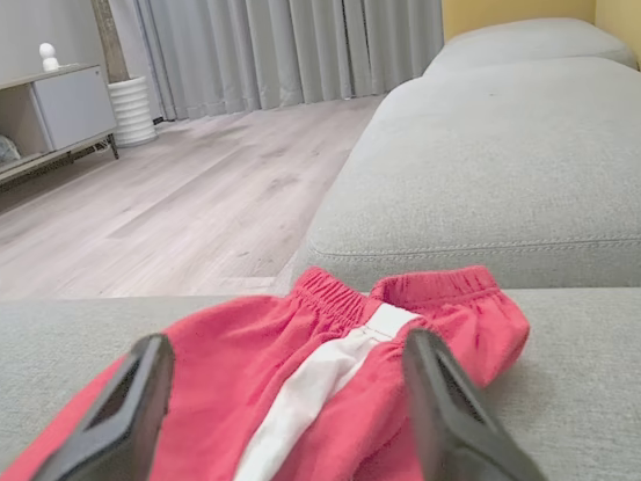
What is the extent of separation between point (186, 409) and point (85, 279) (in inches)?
57.62

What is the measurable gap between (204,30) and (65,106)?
143.3cm

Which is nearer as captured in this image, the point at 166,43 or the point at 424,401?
the point at 424,401

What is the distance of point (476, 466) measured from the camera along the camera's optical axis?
0.076m

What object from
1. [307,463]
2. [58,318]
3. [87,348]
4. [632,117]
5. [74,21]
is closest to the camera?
[307,463]

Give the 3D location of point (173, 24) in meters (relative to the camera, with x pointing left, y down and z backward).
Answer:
(0.987, -1.431, -3.912)

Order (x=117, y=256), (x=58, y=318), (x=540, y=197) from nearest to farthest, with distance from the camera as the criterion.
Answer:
(x=58, y=318) < (x=540, y=197) < (x=117, y=256)

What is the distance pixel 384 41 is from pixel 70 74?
1.853 metres

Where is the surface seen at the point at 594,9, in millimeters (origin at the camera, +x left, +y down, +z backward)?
(-1097, -922, -2466)

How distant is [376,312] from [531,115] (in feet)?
2.374

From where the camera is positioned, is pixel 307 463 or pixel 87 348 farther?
pixel 87 348

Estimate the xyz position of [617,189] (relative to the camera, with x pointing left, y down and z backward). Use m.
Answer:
(-0.287, -0.048, -0.580)

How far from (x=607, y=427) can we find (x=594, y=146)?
0.520 meters

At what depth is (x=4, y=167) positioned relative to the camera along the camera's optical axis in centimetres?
245.4

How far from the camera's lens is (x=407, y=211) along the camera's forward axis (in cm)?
62.2

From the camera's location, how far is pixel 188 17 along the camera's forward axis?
3869mm

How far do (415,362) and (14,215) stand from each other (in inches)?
102.63

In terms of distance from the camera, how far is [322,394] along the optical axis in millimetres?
209

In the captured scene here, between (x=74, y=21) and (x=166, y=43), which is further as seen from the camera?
(x=166, y=43)

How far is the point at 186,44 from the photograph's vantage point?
3.937 metres

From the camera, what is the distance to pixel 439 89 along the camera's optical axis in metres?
1.202

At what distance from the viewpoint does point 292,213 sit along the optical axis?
180.3cm

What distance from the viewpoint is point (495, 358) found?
25.1 centimetres
